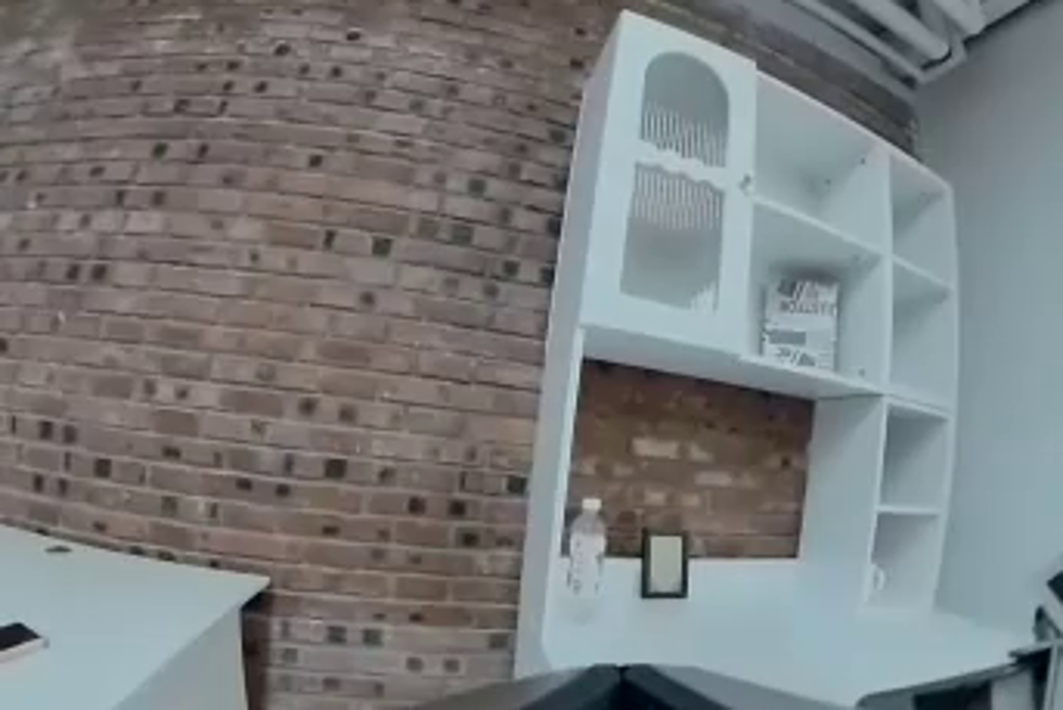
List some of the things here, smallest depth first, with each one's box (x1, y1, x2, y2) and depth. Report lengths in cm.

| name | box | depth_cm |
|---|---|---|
| white metal rack | [518, 16, 1013, 701] | 77.0 |
| clear plastic bottle | [567, 499, 607, 620] | 79.5 |

